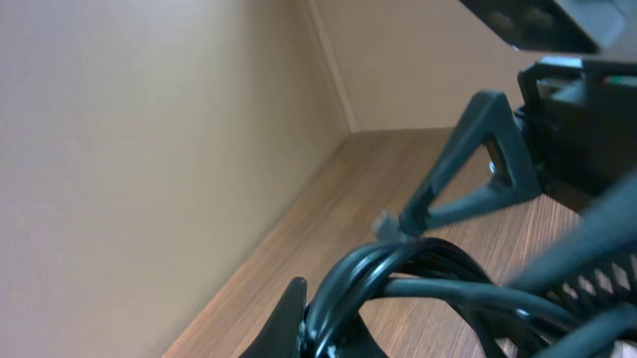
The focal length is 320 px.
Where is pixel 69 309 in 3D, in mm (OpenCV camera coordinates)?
(-379, 197, 483)

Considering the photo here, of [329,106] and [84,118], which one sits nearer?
[84,118]

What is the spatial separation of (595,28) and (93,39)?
608 millimetres

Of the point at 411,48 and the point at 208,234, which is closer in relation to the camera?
the point at 208,234

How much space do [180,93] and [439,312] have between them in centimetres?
57.6

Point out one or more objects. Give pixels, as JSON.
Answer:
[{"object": "bunched cables", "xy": [347, 283]}]

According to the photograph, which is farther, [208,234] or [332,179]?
[332,179]

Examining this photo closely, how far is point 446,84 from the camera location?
80.3 centimetres

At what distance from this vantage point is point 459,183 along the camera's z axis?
661 mm

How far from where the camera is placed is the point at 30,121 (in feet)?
1.44

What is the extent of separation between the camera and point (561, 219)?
1.685ft

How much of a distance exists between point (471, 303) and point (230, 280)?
0.65m

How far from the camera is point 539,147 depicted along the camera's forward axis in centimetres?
15.5

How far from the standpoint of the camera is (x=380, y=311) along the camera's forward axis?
19.56 inches

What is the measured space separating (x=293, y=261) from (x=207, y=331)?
7.96 inches

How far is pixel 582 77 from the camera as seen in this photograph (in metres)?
0.12

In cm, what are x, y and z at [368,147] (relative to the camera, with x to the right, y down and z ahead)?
(14.2, -9.2, 93.1)

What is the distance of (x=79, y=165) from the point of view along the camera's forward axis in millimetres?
485
